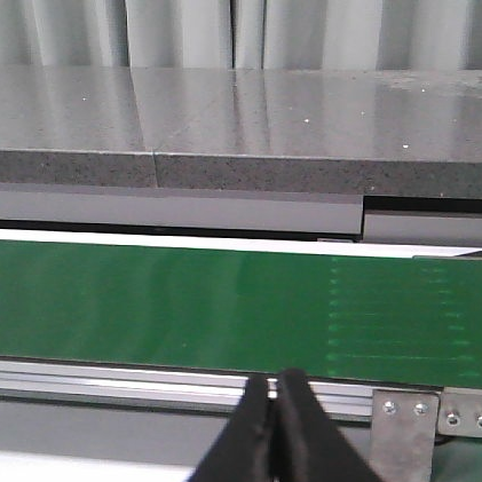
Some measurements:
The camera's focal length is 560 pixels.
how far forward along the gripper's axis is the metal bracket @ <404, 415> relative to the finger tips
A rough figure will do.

around 15 centimeters

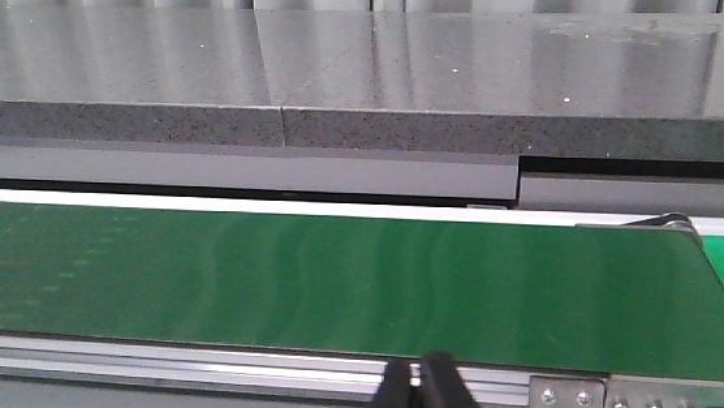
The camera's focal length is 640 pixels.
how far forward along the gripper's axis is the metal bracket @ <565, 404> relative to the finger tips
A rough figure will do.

around 15 centimeters

